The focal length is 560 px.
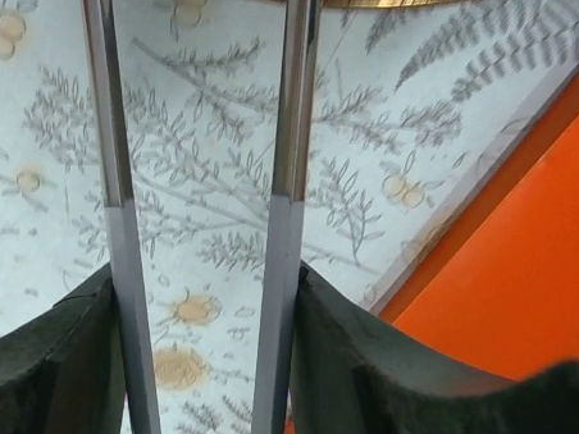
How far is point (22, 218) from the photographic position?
207 millimetres

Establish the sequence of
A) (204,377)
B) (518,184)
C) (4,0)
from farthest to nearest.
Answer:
1. (204,377)
2. (518,184)
3. (4,0)

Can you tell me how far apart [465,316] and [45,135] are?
19.8cm

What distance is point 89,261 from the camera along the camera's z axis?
0.729 ft

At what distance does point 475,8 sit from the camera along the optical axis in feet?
0.626

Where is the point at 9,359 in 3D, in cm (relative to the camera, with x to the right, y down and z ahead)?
(-4.0, 2.0, 7.5)

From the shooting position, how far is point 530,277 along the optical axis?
0.259 m

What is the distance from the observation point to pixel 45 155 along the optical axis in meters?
0.194

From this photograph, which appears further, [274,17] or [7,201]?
[7,201]

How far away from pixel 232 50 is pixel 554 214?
0.486 feet

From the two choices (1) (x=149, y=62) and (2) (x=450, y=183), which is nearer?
(1) (x=149, y=62)

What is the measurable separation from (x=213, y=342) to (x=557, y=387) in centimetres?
22.9

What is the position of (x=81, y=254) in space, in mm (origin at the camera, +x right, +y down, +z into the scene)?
(-86, 15, 220)

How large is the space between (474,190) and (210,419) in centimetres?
16.9

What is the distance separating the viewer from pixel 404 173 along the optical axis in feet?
0.726

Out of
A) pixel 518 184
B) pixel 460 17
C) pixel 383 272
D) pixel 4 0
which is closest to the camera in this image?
pixel 4 0

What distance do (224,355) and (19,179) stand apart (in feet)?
0.405

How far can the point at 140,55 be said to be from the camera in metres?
0.181

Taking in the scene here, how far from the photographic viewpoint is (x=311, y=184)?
21.8 cm

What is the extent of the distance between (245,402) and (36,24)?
0.656ft

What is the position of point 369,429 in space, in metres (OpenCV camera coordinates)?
(0.009, 0.024, 0.065)

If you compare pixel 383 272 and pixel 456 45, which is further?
pixel 383 272

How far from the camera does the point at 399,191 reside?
0.739ft
